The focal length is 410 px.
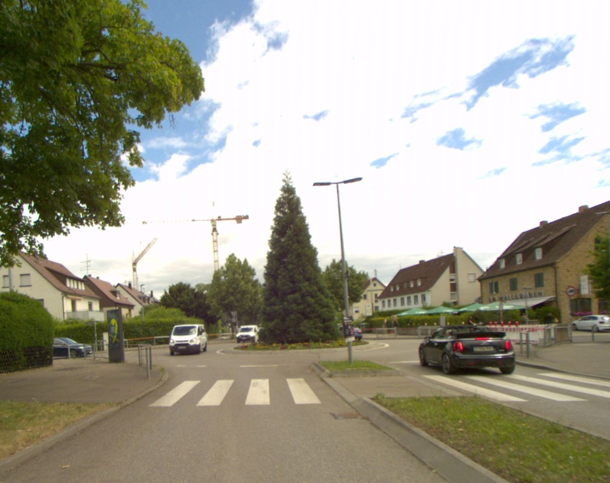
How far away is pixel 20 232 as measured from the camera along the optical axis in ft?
36.6

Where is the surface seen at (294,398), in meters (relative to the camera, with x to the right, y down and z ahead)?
(-0.25, 3.48, 8.79)

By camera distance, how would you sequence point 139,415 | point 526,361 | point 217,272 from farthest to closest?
point 217,272 → point 526,361 → point 139,415

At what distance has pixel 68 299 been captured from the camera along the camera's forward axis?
39.5 meters

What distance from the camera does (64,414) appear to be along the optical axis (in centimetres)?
667

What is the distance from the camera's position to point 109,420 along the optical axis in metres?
6.59

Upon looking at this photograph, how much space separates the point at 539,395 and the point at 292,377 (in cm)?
614

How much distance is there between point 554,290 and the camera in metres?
45.0

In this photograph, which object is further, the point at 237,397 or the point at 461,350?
the point at 461,350

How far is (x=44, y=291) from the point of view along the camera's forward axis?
38406mm

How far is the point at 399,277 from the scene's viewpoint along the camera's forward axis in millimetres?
84322

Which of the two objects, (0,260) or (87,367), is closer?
(0,260)

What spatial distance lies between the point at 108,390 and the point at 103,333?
2776 cm

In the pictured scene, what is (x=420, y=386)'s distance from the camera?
1038 cm

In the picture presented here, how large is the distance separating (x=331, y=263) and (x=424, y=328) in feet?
62.9

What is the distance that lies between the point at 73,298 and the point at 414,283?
176ft

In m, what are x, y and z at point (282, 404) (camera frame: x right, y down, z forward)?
(-0.47, 3.35, 8.11)

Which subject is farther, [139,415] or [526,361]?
[526,361]

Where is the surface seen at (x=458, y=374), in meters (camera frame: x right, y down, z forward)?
(4.50, 4.06, 12.92)

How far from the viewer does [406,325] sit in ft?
147

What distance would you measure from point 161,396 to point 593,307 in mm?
45771

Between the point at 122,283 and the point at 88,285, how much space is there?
2444 cm

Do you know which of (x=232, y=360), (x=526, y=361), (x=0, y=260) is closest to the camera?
(x=0, y=260)
